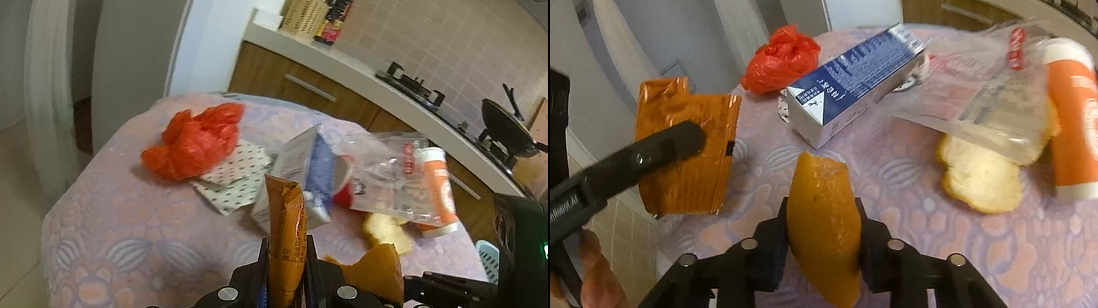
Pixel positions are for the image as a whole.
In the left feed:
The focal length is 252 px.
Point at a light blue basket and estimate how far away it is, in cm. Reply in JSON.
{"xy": [487, 258], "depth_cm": 55.0}
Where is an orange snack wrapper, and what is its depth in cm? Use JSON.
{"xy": [287, 240], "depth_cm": 9.0}
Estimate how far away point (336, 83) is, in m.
0.56
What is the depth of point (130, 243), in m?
0.16
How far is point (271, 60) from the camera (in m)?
0.59
